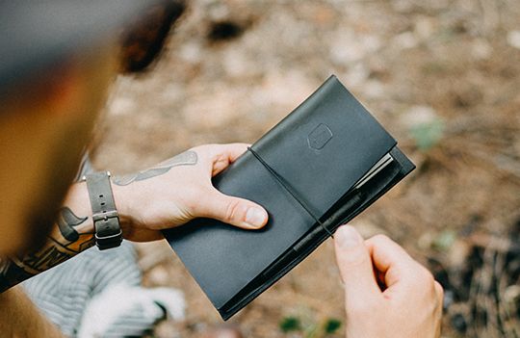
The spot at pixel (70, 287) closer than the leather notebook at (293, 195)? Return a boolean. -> False
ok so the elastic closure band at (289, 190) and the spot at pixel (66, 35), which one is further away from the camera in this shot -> The elastic closure band at (289, 190) is deeper.
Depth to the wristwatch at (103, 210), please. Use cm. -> Approximately 90.7 cm.
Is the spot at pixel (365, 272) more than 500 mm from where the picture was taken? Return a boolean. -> True
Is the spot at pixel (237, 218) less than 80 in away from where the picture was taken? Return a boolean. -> True
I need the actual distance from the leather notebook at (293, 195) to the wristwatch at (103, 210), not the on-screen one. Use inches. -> About 6.7 in apart.
